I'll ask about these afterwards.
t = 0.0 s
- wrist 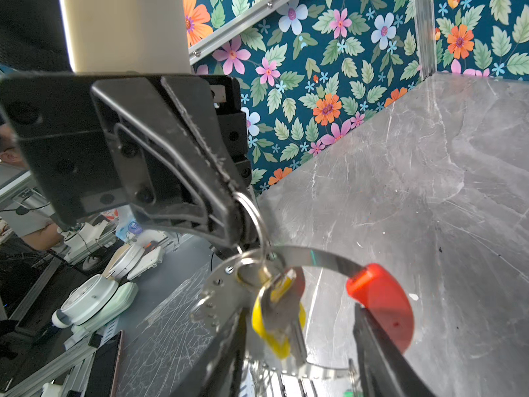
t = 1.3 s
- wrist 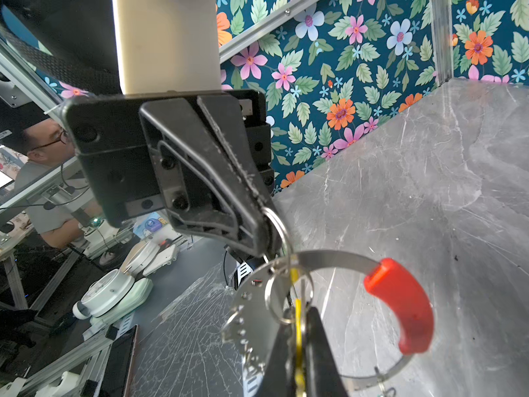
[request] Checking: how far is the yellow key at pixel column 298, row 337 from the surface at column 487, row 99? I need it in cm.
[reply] 75.4 cm
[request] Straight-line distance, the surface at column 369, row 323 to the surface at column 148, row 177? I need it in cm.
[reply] 36.0 cm
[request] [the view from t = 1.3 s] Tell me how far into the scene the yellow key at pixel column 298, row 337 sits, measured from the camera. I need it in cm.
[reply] 7.5 cm
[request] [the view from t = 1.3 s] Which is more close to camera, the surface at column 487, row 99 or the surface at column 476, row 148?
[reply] the surface at column 476, row 148
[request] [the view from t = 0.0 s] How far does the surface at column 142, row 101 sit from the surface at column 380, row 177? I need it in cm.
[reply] 51.1 cm
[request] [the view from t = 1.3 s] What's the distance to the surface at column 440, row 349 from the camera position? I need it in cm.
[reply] 26.4 cm
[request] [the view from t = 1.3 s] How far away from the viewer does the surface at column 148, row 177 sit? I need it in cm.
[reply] 12.8 cm
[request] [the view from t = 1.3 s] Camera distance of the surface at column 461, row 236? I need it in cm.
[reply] 33.0 cm
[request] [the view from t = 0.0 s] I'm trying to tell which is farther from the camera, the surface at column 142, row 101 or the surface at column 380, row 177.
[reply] the surface at column 380, row 177
